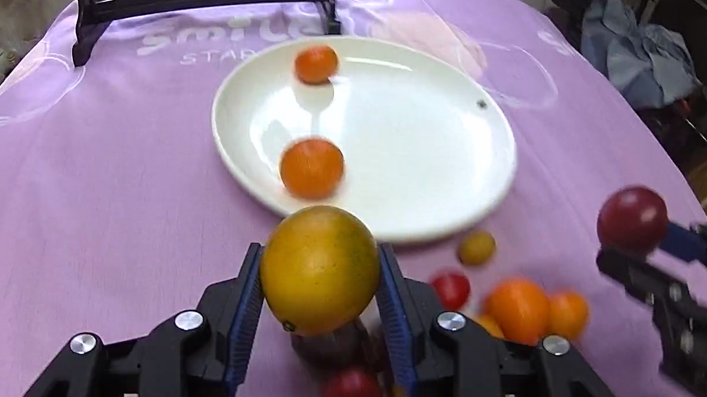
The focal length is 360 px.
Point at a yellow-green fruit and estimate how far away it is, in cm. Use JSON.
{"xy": [318, 267], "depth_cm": 9.6}
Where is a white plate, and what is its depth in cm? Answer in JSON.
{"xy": [428, 149], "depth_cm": 30.0}
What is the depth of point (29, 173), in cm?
25.0
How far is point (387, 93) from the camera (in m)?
0.350
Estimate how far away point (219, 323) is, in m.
0.077
